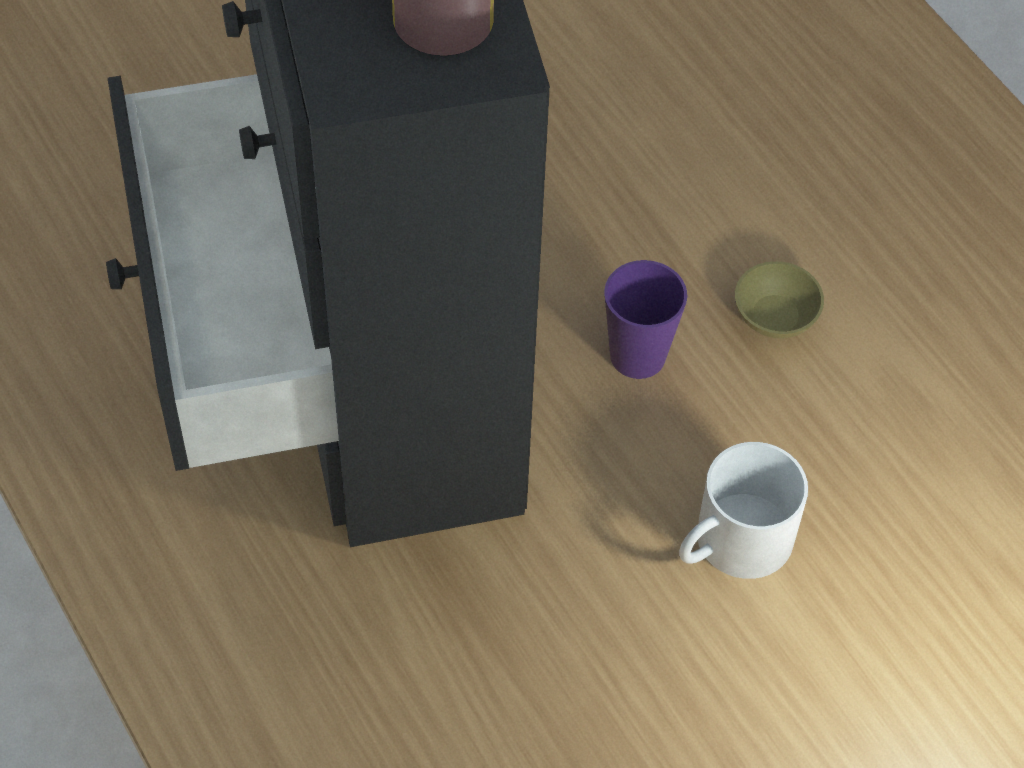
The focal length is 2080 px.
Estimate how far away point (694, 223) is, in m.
2.130
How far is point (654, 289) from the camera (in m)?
1.997
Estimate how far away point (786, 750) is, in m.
1.815
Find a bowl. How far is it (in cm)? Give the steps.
Location: (779, 299)
Opposite edges: (735, 299), (823, 299)
Size in the image = 823 − 735 = 88 px
True size ≈ 8.6 cm
Distance = focal length × true size ÷ size in the image = 2080 × 8.6 ÷ 88 = 203.3 cm
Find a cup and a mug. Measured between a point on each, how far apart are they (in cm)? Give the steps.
Cup: pixel (643, 304), depth ≈ 201.7 cm
Mug: pixel (749, 499), depth ≈ 194.8 cm
Difference across the image ≈ 20.8 cm
Depth difference = 201.7 − 194.8 = 6.9 cm
Straight-line distance = √(difference across the image² + depth difference²) = √(20.8² + 6.9²) = 21.9 cm
